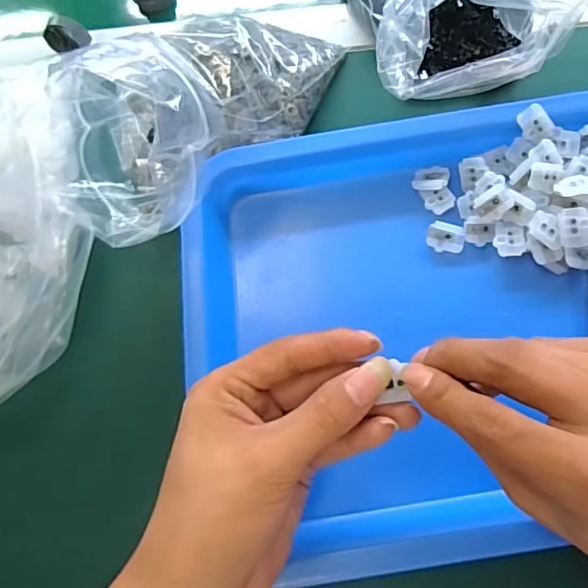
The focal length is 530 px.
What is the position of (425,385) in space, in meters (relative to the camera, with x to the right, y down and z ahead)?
(0.053, 0.035, 0.212)

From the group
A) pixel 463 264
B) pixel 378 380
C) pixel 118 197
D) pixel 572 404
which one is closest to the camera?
pixel 572 404

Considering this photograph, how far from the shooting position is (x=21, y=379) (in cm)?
31.5

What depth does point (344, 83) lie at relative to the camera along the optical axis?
1.118ft

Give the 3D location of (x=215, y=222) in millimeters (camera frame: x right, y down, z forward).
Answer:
(-45, -43, 318)

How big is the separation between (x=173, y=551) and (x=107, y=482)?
0.450 ft

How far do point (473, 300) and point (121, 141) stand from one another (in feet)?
0.78

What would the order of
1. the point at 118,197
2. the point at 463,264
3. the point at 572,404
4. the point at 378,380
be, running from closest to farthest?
1. the point at 572,404
2. the point at 378,380
3. the point at 463,264
4. the point at 118,197

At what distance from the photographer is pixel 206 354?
0.30 m

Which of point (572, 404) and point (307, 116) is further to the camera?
point (307, 116)

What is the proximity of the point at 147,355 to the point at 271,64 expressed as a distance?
193mm

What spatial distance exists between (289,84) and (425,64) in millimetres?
91

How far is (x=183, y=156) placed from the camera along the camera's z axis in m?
0.27

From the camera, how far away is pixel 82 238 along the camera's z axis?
341 mm

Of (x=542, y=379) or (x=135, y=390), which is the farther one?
(x=135, y=390)

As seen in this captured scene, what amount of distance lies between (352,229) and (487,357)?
0.14 m

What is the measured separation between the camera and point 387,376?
23.0 centimetres

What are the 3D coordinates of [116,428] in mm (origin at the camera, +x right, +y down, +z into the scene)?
(-99, 74, 339)

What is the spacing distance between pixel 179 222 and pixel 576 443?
0.23 metres

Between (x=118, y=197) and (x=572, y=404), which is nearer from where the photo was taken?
(x=572, y=404)

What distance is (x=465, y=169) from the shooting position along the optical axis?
300 millimetres

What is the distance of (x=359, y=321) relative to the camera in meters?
0.32

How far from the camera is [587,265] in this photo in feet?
0.92
